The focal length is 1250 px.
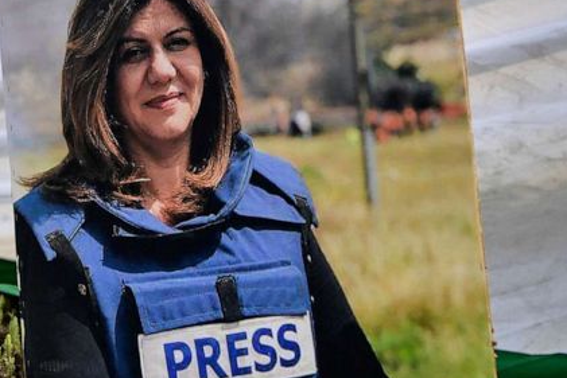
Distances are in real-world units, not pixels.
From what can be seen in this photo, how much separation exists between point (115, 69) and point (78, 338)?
23.2 inches

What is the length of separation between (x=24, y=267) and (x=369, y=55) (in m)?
0.94

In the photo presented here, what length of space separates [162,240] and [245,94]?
352 mm

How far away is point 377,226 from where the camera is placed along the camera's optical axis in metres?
2.53

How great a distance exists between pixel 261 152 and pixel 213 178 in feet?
0.38

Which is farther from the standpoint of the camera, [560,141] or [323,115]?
[560,141]

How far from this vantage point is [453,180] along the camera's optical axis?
2432 millimetres

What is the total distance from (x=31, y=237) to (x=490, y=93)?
4.68 ft

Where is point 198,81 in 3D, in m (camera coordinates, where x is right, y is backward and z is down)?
(-0.18, -2.67, -0.23)

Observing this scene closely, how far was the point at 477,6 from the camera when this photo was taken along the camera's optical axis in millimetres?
3593

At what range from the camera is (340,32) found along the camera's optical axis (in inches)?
98.3

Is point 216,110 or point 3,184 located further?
point 3,184

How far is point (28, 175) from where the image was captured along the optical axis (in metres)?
2.81

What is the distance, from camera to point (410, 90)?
2412 mm

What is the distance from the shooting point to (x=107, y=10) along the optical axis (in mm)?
2694

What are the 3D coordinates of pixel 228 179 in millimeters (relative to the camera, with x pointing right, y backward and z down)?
(-116, -2623, -20)

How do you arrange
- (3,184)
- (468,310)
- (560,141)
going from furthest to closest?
(3,184) > (560,141) > (468,310)

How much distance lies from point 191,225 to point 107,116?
12.7 inches

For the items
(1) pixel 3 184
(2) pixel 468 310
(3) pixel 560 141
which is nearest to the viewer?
(2) pixel 468 310

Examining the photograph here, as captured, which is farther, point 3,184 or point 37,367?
point 3,184

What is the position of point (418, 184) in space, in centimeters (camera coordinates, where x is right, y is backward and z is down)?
(26, -247, -1)

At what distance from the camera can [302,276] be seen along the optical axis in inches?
101

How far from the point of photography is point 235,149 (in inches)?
103
